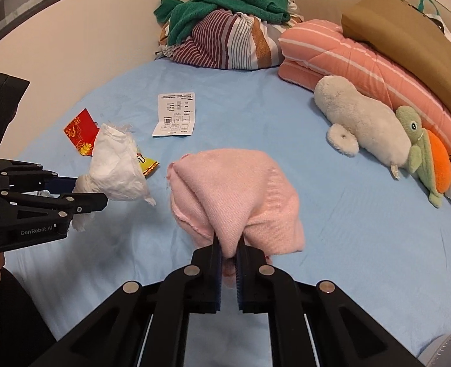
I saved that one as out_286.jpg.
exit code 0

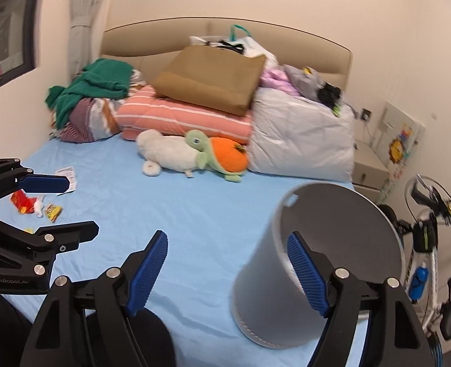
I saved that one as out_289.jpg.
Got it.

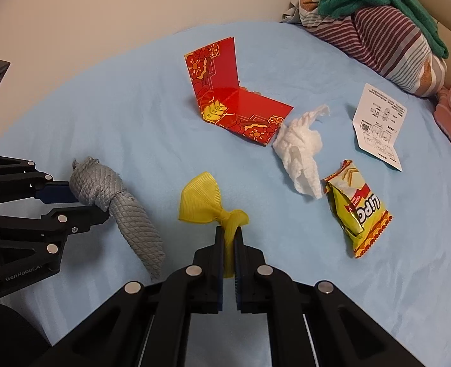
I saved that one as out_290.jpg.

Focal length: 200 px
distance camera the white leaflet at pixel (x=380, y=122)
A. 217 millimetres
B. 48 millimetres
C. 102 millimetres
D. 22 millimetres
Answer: A.
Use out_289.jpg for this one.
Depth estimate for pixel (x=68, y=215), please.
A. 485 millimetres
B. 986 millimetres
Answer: A.
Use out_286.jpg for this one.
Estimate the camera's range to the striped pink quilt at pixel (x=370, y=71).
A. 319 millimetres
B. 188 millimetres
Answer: A.
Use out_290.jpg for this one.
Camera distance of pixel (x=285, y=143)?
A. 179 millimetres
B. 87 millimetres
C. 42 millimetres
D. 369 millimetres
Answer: A.
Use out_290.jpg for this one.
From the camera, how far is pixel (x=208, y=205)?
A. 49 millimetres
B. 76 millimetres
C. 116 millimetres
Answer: C.
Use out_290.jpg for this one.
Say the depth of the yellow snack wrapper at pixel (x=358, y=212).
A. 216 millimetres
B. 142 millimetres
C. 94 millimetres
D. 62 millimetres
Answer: B.
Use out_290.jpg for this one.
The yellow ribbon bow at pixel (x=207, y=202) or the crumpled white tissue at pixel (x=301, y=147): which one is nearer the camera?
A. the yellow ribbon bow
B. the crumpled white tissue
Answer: A.
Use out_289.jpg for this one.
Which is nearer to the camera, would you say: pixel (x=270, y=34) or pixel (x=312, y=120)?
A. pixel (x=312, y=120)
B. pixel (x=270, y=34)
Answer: A.
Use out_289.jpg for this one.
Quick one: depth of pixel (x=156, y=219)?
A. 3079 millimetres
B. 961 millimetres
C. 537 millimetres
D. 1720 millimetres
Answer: C.
